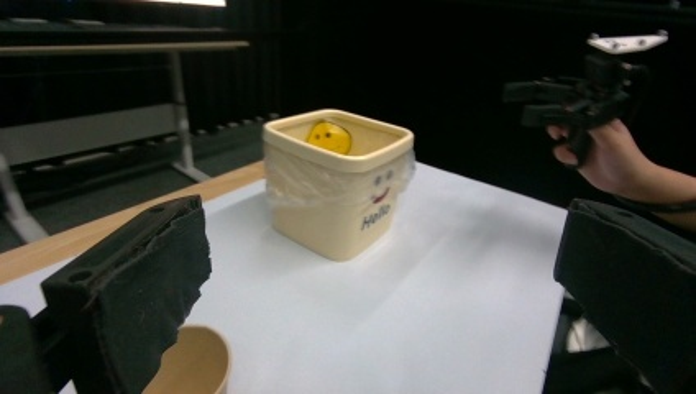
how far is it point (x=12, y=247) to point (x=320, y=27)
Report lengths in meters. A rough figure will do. 1.5 m
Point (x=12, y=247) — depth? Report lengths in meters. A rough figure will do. 1.4 m
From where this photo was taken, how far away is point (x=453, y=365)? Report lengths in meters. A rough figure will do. 0.3 m
